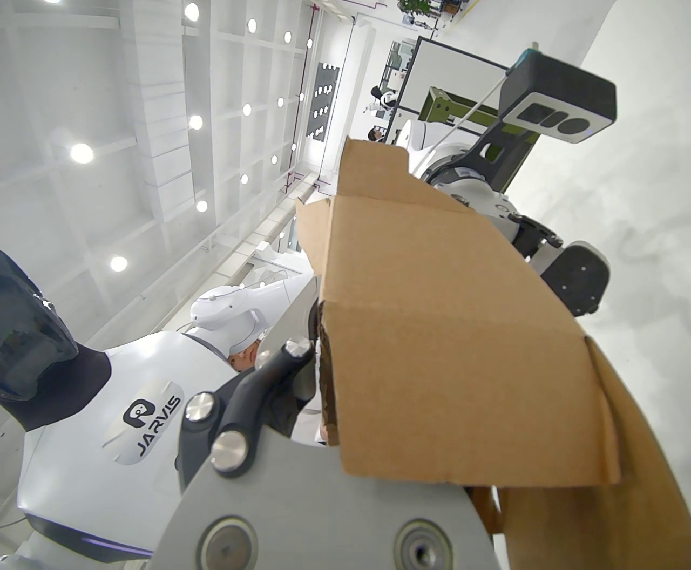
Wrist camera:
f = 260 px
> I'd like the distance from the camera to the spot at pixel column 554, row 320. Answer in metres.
The depth is 0.069 metres.
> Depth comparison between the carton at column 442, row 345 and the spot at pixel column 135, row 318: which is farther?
The spot at pixel column 135, row 318 is further away.
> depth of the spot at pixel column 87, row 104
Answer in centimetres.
It's about 300.2 centimetres away.
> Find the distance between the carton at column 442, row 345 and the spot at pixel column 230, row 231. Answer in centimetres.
The distance is about 641.1 centimetres.
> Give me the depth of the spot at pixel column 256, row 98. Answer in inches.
Around 198.1 inches.
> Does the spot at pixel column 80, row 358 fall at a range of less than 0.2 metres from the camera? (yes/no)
no
